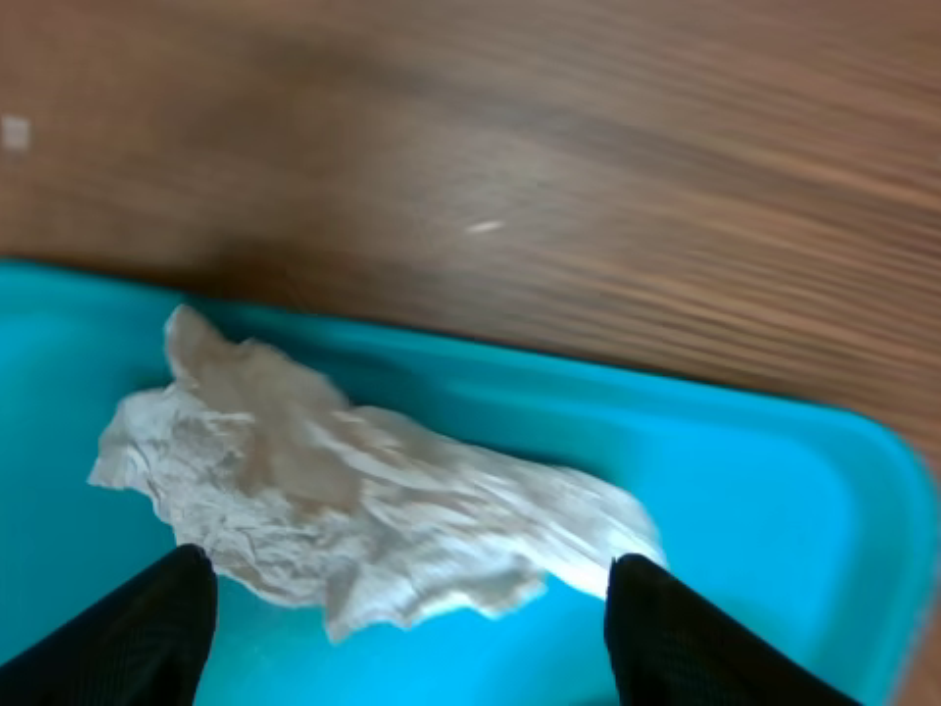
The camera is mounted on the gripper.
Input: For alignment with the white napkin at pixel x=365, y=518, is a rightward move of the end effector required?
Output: No.
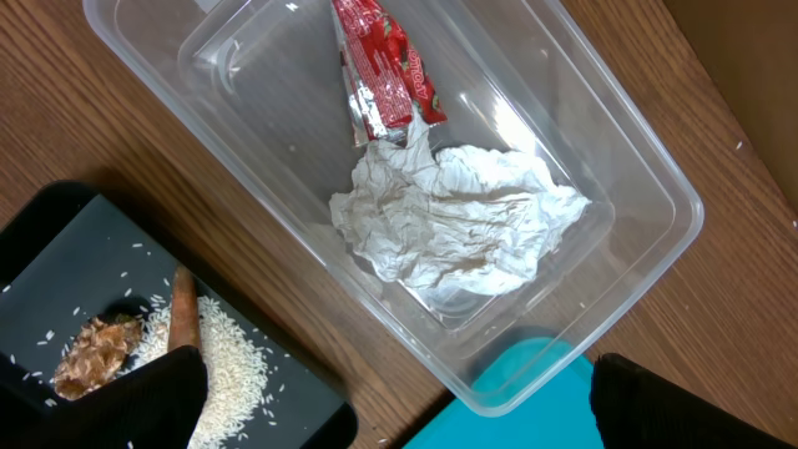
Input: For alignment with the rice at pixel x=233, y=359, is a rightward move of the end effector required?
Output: No.
